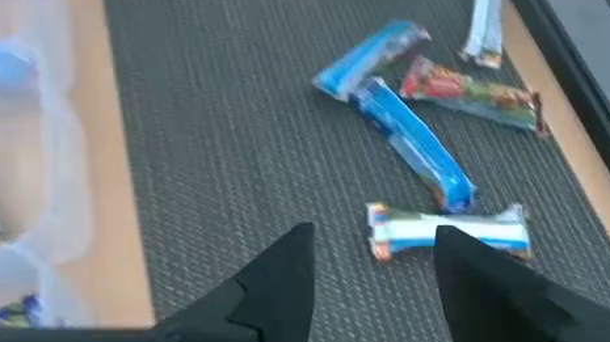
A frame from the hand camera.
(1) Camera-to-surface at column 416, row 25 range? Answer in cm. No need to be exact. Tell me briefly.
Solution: Maybe 39 cm.
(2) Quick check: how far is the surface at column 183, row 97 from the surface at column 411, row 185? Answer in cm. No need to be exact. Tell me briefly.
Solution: Straight line: 21 cm.
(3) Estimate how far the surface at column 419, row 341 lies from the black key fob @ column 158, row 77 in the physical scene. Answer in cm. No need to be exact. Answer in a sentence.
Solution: The camera can't see the black key fob from here.
